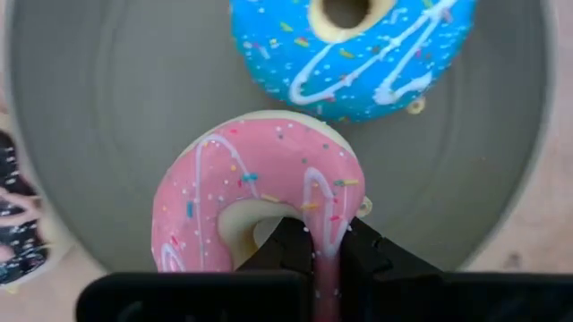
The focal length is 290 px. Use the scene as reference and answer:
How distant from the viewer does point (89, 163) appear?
0.124m

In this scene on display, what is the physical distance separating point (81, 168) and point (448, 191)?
0.157m

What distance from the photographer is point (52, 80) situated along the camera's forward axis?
0.118m

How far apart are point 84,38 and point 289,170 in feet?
0.349

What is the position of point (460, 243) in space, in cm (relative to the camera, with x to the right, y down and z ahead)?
(7.5, 3.6, 12.5)

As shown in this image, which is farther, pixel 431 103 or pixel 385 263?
pixel 431 103

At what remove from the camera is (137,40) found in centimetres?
12.0

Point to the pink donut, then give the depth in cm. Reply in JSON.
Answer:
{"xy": [255, 192], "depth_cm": 8.2}

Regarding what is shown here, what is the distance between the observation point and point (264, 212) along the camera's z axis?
3.38 inches

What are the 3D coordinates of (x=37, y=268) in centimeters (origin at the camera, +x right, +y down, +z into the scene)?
(-11.2, 4.8, 12.9)

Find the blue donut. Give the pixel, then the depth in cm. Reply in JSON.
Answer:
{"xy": [358, 49], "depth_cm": 9.1}

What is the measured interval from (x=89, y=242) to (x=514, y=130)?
0.604 ft

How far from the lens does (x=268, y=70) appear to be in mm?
94

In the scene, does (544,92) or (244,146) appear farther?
(544,92)

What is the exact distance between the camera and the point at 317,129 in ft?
0.273

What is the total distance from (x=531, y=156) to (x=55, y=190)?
0.656ft

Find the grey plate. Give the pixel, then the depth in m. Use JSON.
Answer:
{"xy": [81, 134], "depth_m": 0.123}

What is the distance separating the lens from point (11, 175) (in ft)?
0.369

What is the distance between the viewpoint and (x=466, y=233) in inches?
4.92
